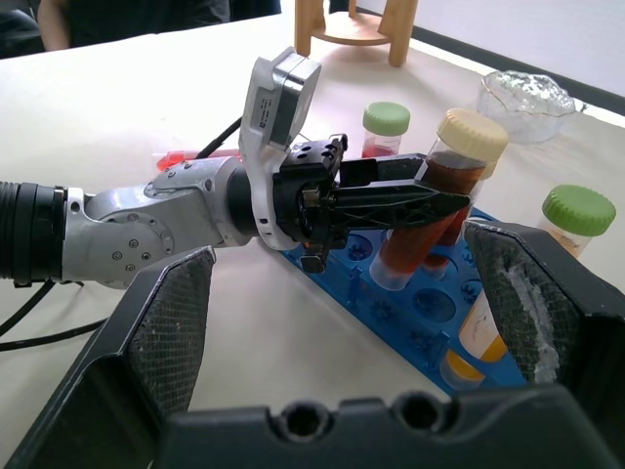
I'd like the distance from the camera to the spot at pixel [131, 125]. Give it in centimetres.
46.4
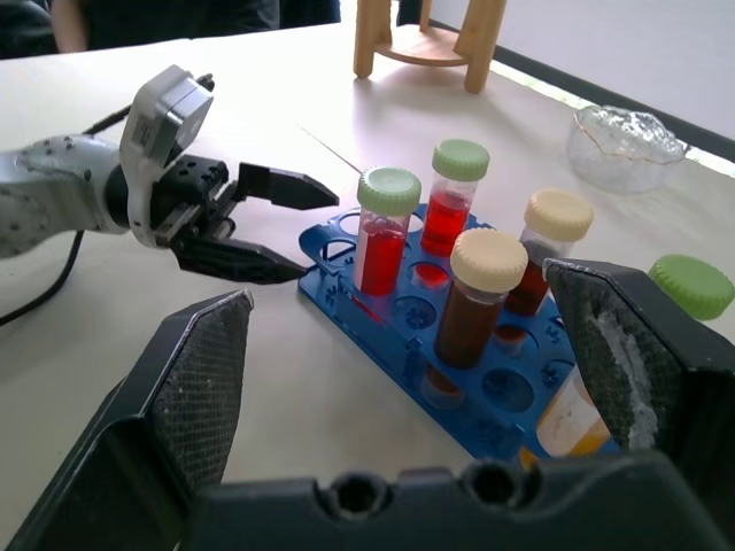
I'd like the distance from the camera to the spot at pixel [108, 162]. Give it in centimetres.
26.3
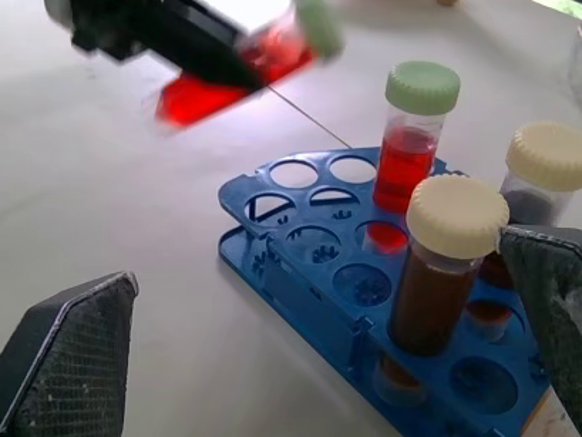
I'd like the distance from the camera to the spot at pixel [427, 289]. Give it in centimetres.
20.0
